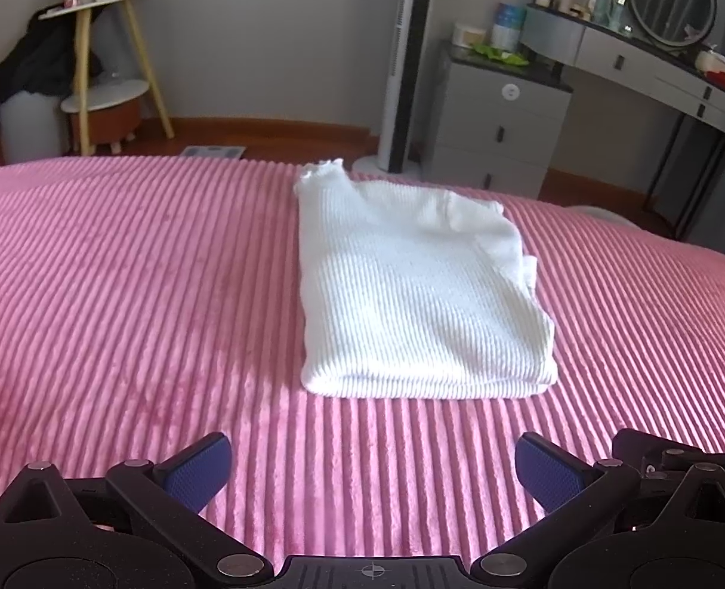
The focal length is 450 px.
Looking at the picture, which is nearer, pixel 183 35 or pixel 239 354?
pixel 239 354

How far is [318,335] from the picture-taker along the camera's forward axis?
303mm

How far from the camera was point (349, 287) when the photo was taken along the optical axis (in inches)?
12.62

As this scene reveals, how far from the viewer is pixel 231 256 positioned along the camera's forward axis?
41.5 centimetres

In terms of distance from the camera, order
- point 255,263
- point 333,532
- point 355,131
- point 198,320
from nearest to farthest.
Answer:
point 333,532
point 198,320
point 255,263
point 355,131

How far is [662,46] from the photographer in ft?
4.268

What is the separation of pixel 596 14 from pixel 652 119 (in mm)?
606

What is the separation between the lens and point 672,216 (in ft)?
5.651

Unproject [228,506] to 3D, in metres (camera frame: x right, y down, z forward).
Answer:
(-0.083, 0.129, 0.246)

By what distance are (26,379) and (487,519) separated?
0.372m

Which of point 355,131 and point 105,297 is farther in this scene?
point 355,131

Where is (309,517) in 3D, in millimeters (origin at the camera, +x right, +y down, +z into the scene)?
(-33, 136, 249)

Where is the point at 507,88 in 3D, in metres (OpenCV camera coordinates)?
(0.443, -0.645, 1.234)

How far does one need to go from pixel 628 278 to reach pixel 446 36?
1.376m

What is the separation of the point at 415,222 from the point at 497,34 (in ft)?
4.528

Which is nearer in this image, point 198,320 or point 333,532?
point 333,532

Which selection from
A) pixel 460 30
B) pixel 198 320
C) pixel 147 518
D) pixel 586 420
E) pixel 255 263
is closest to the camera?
pixel 147 518

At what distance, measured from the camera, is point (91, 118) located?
4.752ft

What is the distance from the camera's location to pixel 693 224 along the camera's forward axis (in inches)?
58.24

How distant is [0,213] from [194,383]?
0.423m

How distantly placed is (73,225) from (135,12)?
5.396 feet

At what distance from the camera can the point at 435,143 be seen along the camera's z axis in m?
1.391

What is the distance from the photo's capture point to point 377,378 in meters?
0.305
